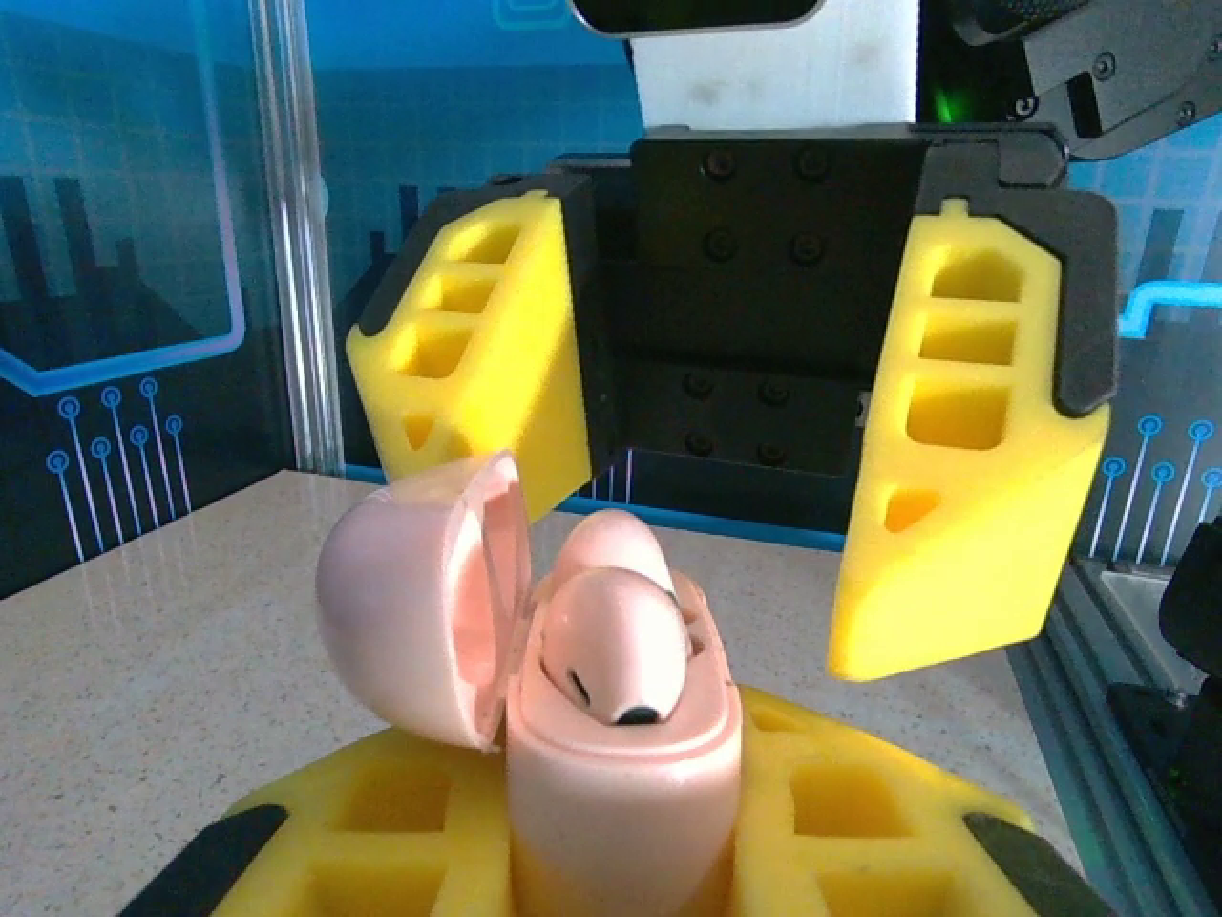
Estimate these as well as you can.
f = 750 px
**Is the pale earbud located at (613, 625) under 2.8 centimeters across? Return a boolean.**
True

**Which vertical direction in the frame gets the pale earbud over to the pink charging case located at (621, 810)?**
Down

